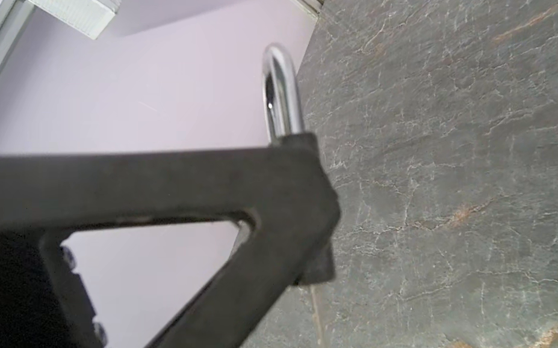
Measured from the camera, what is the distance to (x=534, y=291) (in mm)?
253

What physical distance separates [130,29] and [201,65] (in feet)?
0.376

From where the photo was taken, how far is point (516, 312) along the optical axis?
25.9 centimetres

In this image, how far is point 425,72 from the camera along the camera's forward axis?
43.5 centimetres

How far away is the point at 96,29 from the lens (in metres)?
0.582

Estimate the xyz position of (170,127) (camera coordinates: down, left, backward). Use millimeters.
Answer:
(-71, 170, -694)

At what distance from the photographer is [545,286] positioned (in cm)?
24.9

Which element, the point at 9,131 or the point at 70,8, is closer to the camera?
the point at 70,8

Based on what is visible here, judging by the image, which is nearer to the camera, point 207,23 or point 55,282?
point 55,282

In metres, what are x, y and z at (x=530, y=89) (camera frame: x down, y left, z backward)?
(-0.067, -0.212, -0.314)

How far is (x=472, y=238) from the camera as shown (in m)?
0.309

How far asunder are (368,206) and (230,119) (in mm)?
376

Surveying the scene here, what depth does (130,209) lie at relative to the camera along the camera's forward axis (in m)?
0.068

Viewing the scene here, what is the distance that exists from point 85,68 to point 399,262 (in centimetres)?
52.6

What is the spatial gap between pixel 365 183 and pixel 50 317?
1.256 ft

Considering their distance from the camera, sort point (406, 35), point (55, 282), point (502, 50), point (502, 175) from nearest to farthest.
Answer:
point (55, 282)
point (502, 175)
point (502, 50)
point (406, 35)

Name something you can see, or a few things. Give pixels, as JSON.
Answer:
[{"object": "key", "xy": [322, 327]}]

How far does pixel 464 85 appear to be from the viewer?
379mm
